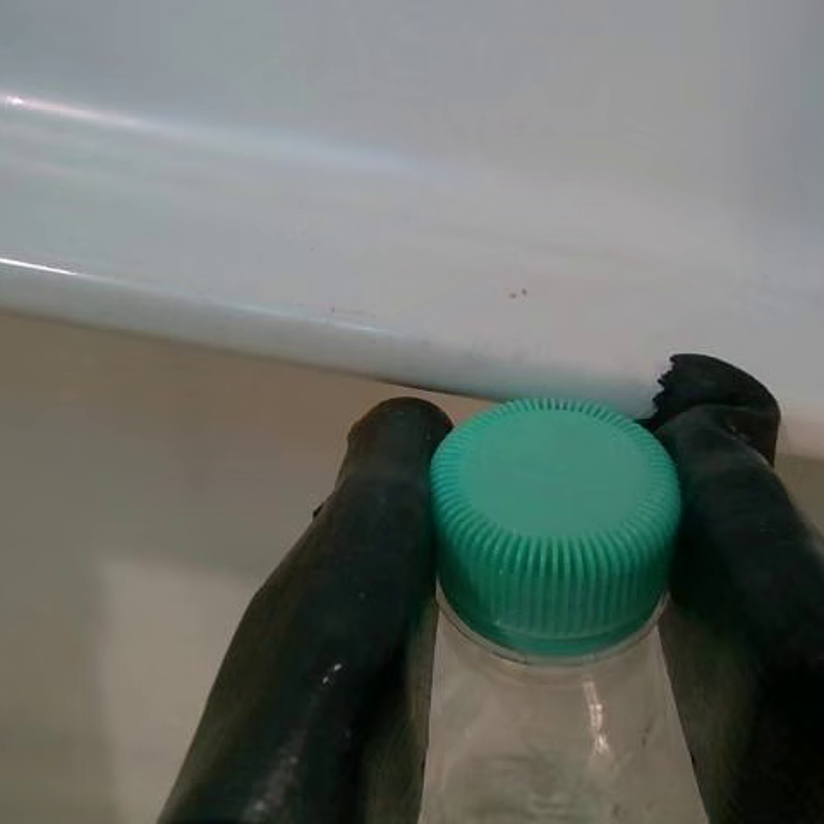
Should a centred tool travel away from or towards the right side of the frame to grab the green cap seen at x=558, y=505?
A) away from
B) towards
Answer:
B)
Treated as a south-up map, would the green cap seen at x=558, y=505 lie to the south of the bottle seen at x=551, y=639?
A) yes
B) no
Answer:
A)
Turning the photo upside down by flipping it top to bottom, on which side would the green cap seen at x=558, y=505 appear, right or left?
A) right
B) left
Answer:
A)
